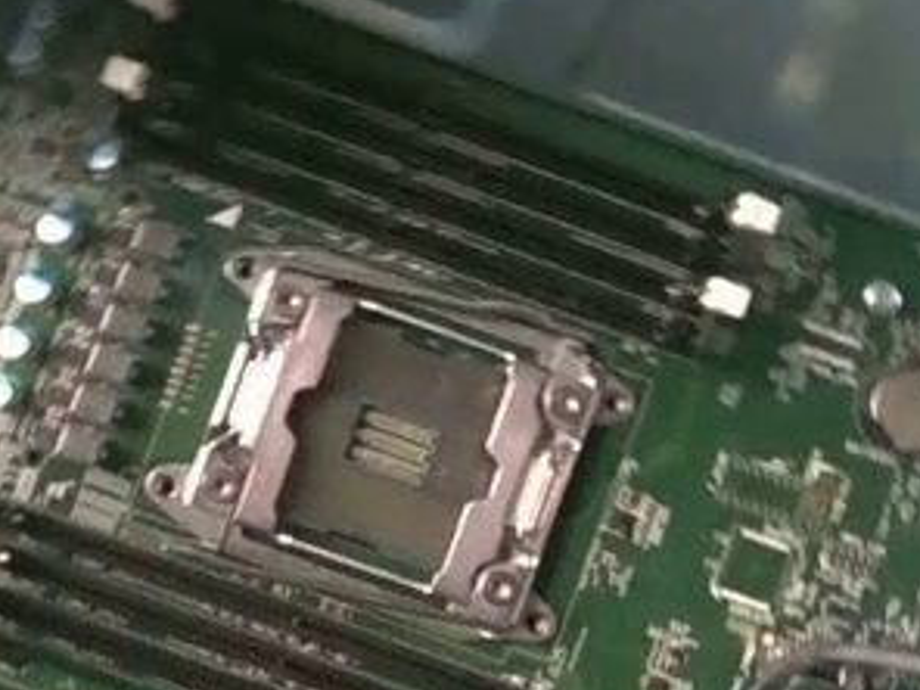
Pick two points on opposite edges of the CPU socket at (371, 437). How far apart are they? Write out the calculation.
Physical size ≈ 8.4 cm
Opposite edges: (225, 387), (560, 503)
Apparent size = sqrt((560 - 225)^2 + (503 - 387)^2) = 355 px
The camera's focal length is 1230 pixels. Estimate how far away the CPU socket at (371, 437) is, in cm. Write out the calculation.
Depth = focal length * physical size / apparent size = 1230 * 8.4 / 355 = 29.1 cm
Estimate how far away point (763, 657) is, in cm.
29.3
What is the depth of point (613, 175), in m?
0.293
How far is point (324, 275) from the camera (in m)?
0.292
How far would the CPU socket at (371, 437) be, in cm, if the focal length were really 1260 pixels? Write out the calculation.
Depth = focal length * physical size / apparent size = 1260 * 8.4 / 355 = 29.8 cm
